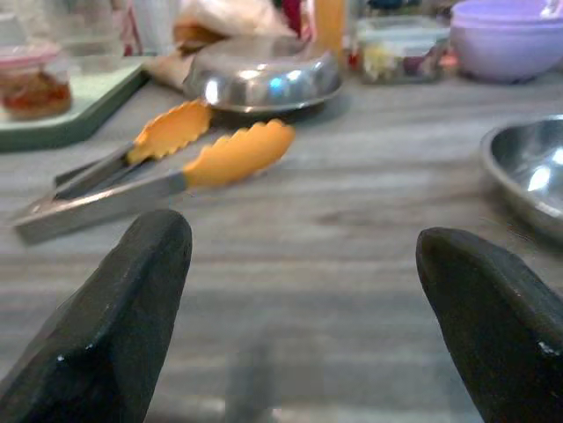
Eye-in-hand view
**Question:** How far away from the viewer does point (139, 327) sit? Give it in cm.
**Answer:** I'd estimate 6.5 cm.

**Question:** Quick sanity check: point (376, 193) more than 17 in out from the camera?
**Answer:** No

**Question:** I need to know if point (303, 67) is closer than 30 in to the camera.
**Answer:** Yes

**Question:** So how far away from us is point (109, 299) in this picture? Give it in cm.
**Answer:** Point (109, 299) sits about 6.1 cm away.

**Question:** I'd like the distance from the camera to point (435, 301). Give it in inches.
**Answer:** Depth: 3.6 in.

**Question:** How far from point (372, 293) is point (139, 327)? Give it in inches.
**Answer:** Around 4.5 in.

